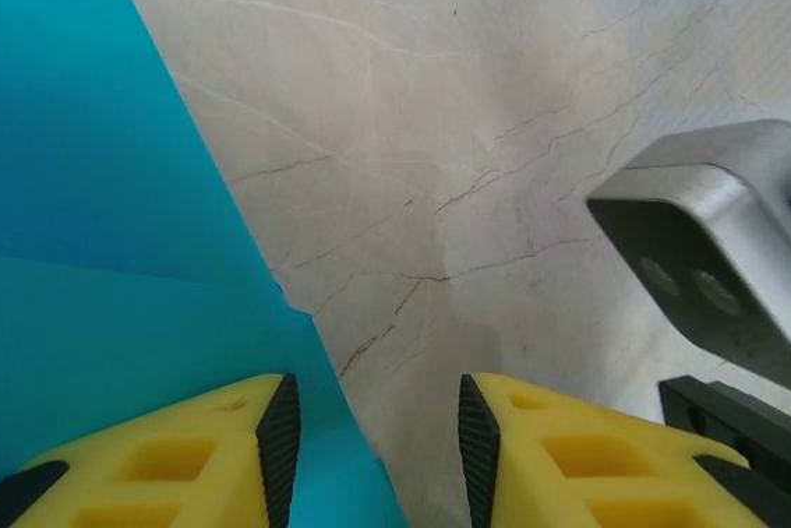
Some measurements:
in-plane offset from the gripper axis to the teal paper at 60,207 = left by 4.2 cm / up by 3.9 cm
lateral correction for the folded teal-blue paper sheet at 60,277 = left
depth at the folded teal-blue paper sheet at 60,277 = 7.2 cm
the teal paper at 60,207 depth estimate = 7.2 cm
